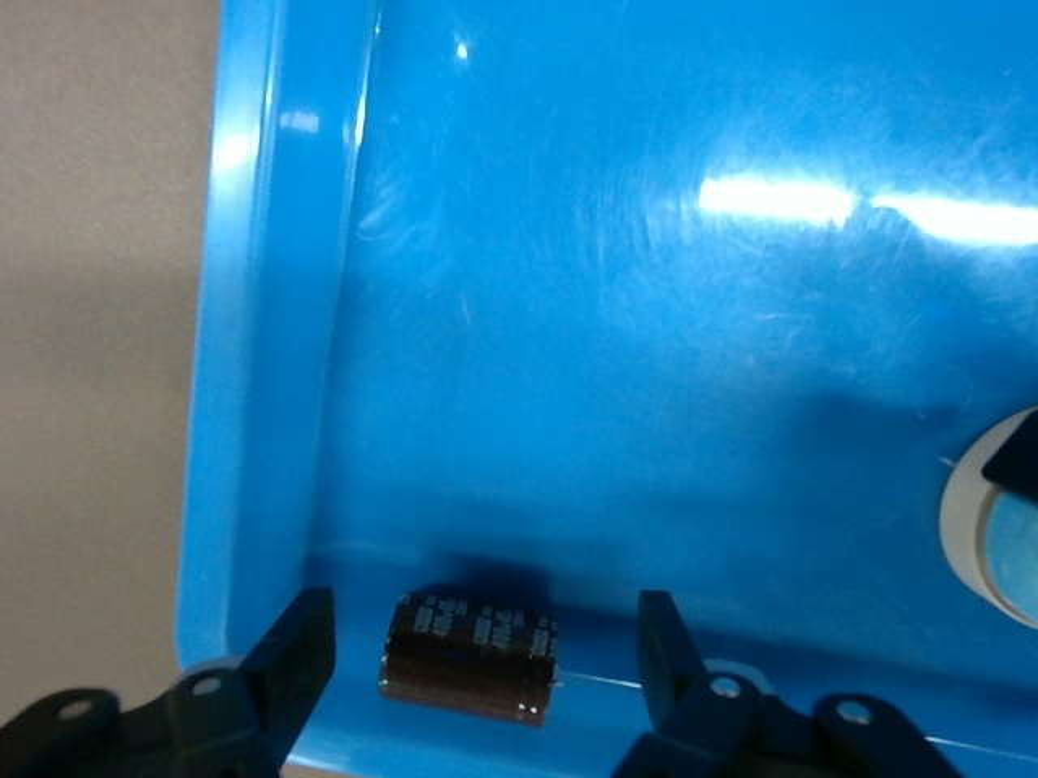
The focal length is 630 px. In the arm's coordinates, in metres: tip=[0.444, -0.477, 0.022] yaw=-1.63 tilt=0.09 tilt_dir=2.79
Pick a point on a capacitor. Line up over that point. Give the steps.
Capacitor: at (471, 660)
Going straight down, the gripper lands at: (487, 615)
Gap right in the picture ~ -0.005 m
Gap up in the picture ~ -0.008 m
Picture right, in the arm's axes = (cos(yaw), sin(yaw)) = (cos(-1.63), sin(-1.63)) = (-0.059, -0.998)
Picture up, in the arm's axes = (-sin(yaw), cos(yaw)) = (0.998, -0.059)
Move = gap right * picture right + gap up * picture up = -0.005 * (-0.059, -0.998) + (-0.008) * (0.998, -0.059) = (-0.008, 0.005) m
Target = tip + move = (0.444, -0.477) + (-0.008, 0.005) = (0.436, -0.472) m
Distance to move = sqrt((-0.008)**2 + 0.005**2) = 0.009 m
Lined up before moving (within 0.02 m)? 0.009 < 0.02, so yes
